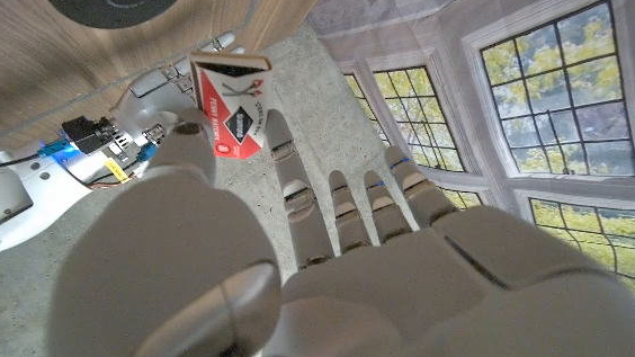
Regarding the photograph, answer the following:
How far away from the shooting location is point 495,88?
47.1 cm

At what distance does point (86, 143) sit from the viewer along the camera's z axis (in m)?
0.28

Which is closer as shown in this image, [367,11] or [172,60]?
[172,60]

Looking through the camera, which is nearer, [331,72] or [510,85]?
[510,85]

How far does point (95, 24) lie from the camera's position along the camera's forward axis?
0.15 metres

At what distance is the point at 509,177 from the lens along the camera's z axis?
0.56 m

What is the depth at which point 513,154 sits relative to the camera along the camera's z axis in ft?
1.70

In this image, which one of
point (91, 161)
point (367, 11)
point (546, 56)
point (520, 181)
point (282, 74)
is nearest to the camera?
point (91, 161)

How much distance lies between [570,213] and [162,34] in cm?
81.8

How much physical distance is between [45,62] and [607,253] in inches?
39.85

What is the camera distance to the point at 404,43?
1.855 ft

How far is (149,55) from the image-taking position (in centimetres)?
44.0

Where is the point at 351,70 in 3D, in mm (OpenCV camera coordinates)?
(103, -295, 752)

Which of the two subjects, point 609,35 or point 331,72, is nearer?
point 609,35

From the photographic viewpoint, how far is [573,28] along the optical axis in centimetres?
35.1

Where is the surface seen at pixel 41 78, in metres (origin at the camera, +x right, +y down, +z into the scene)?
(-0.357, -0.118, 0.332)

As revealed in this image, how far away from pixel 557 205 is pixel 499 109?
0.23 meters

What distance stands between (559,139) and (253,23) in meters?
0.64

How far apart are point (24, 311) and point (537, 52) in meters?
1.06

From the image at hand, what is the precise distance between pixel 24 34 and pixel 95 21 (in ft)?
0.67

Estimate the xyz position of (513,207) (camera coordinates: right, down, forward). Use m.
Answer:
(0.478, 0.066, 0.599)

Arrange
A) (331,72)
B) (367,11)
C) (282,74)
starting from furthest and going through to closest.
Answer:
(331,72) → (282,74) → (367,11)

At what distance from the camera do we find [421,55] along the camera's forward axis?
55.1cm
